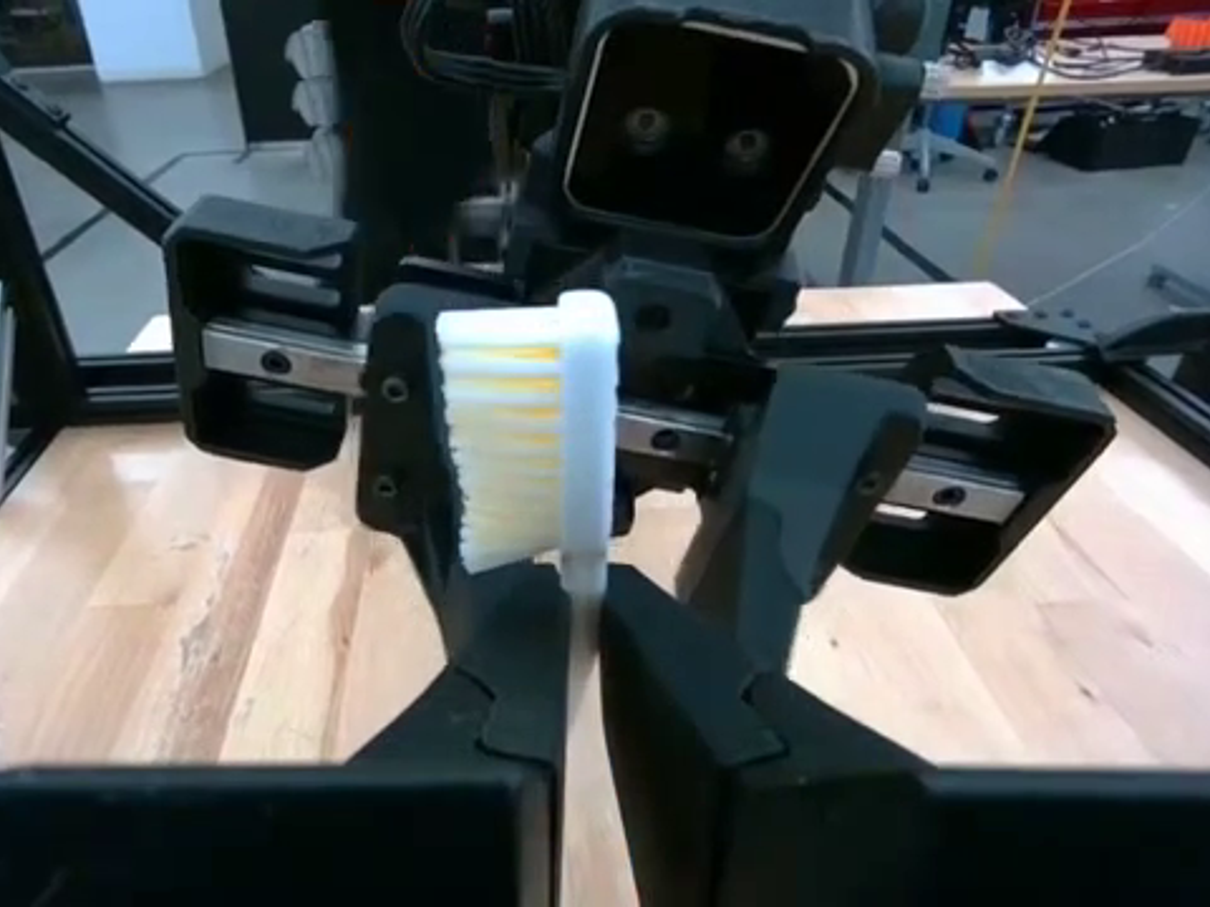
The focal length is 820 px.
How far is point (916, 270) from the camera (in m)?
2.85
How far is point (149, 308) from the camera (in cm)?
274.3
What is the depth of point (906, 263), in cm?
290.6
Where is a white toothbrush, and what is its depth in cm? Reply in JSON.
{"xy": [507, 454], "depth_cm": 9.9}
